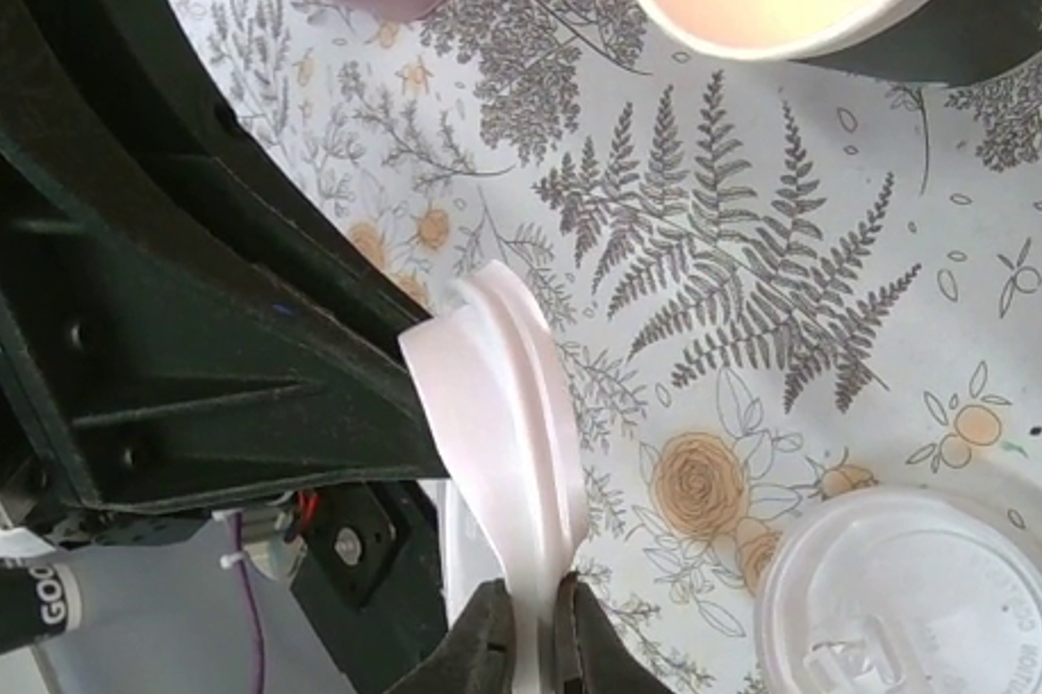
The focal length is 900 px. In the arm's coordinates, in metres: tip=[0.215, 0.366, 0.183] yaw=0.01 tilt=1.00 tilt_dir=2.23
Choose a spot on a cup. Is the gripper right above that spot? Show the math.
Cup: at (904, 5)
Going straight down, the gripper lands at: (536, 598)
Gap right in the image ≈ 0.032 m
Gap up in the image ≈ 0.102 m
Image right, in the arm's axes = (cos(yaw), sin(yaw)) = (cos(0.01), sin(0.01)) = (1.000, 0.010)
Image up, in the arm's axes = (-sin(yaw), cos(yaw)) = (-0.010, 1.000)
Move = gap right · image right + gap up · image up = 0.032 · (1.000, 0.010) + 0.102 · (-0.010, 1.000) = (0.031, 0.102) m
New position = tip + move = (0.215, 0.366) + (0.031, 0.102) = (0.246, 0.468) m
Distance to move = √(0.031² + 0.102²) = 0.107 m
Lined up (within 0.02 m)? 0.107 ≥ 0.02, so no
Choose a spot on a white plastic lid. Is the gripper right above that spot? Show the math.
White plastic lid: at (915, 638)
Going straight down, the gripper lands at: (536, 598)
Gap right in the image ≈ 0.006 m
Gap up in the image ≈ -0.043 m
Image right, in the arm's axes = (cos(yaw), sin(yaw)) = (cos(0.01), sin(0.01)) = (1.000, 0.010)
Image up, in the arm's axes = (-sin(yaw), cos(yaw)) = (-0.010, 1.000)
Move = gap right · image right + gap up · image up = 0.006 · (1.000, 0.010) + (-0.043) · (-0.010, 1.000) = (0.006, -0.043) m
New position = tip + move = (0.215, 0.366) + (0.006, -0.043) = (0.221, 0.323) m
Distance to move = √(0.006² + (-0.043)²) = 0.043 m
Lined up (within 0.02 m)? 0.043 ≥ 0.02, so no
